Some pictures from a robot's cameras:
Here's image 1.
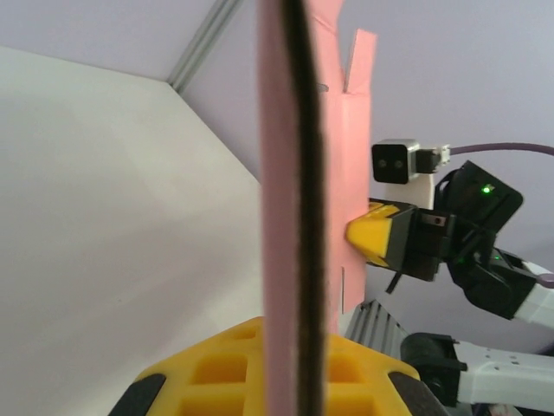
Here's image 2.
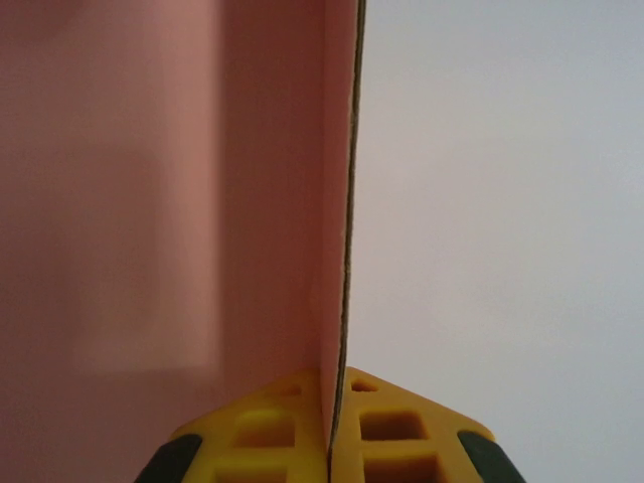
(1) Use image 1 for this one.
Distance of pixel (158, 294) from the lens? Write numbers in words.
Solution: Thirty-nine centimetres.
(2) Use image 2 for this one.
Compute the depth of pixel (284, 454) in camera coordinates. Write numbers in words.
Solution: Six centimetres.
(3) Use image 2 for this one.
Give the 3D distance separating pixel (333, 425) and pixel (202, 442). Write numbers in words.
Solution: Two centimetres.
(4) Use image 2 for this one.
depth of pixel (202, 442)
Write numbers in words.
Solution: Six centimetres.
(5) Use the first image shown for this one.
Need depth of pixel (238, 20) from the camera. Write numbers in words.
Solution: Seventy-eight centimetres.
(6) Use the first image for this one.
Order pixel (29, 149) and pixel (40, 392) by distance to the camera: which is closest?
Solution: Pixel (40, 392).
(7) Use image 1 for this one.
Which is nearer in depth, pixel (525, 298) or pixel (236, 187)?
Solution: Pixel (525, 298).
